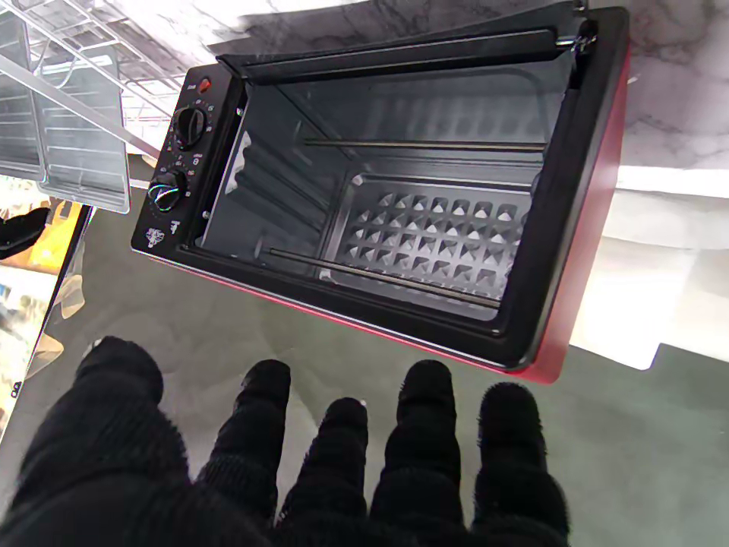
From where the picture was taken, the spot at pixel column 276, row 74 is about 12.5 inches away.
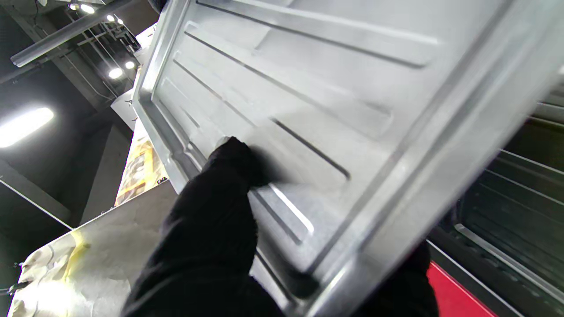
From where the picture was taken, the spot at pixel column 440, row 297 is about 7.2 inches away.
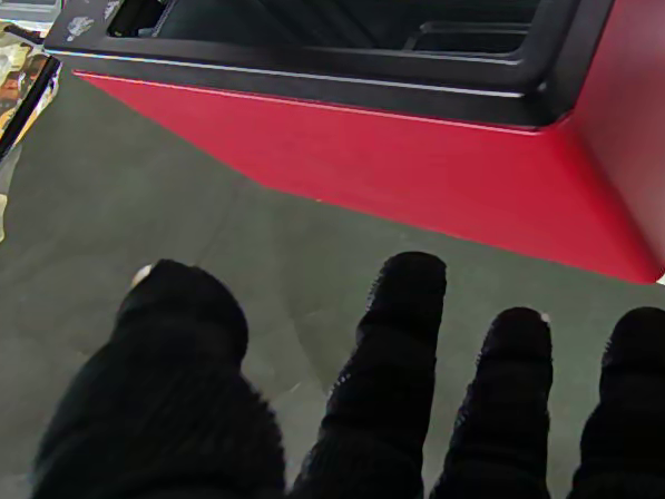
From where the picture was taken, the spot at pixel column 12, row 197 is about 39.7 inches away.
